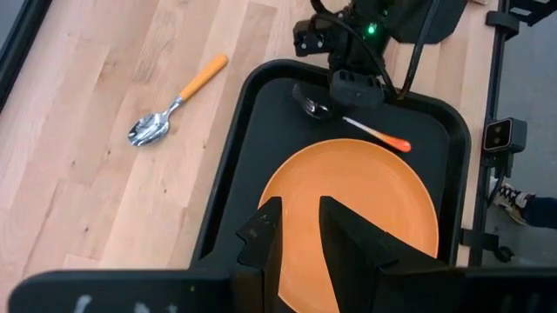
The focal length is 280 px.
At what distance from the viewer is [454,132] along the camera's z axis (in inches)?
17.02

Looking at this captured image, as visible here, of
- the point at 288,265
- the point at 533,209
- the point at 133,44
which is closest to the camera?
the point at 288,265

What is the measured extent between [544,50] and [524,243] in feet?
3.140

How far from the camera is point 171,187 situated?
0.404 m

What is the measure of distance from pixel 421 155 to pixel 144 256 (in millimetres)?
432

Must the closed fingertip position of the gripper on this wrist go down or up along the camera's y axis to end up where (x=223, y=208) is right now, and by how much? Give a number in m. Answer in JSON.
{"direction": "down", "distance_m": 0.051}

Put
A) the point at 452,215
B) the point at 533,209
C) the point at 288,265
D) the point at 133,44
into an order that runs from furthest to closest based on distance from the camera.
the point at 533,209 → the point at 133,44 → the point at 452,215 → the point at 288,265

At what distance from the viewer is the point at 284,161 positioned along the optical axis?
41.9 cm

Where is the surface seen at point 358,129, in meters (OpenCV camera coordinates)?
(0.119, -0.045, 0.435)

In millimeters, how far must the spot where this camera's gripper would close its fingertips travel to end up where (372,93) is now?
216

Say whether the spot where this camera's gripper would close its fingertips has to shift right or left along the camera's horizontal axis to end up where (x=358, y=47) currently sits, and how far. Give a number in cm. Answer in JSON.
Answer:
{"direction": "right", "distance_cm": 7.6}

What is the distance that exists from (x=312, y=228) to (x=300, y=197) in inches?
1.80

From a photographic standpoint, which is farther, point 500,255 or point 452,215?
point 500,255

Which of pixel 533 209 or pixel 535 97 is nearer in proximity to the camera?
pixel 533 209

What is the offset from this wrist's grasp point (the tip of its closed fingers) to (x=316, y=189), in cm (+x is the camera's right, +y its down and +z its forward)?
(4.1, 2.6, 30.0)

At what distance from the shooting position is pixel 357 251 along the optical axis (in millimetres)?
71

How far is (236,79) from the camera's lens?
0.438m

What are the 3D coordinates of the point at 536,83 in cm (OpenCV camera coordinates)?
(125.0, -37.3, 136.3)

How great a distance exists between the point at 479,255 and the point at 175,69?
53.4 cm

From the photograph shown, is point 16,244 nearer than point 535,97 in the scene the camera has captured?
Yes

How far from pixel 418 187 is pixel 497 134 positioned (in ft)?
0.501

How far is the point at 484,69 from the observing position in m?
0.468

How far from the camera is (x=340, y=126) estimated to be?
17.09 inches

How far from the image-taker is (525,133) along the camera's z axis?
0.394m

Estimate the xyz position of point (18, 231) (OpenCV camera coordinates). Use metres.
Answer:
(-0.357, 0.099, 0.380)

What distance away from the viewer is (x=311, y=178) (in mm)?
408

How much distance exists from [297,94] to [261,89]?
5.6 centimetres
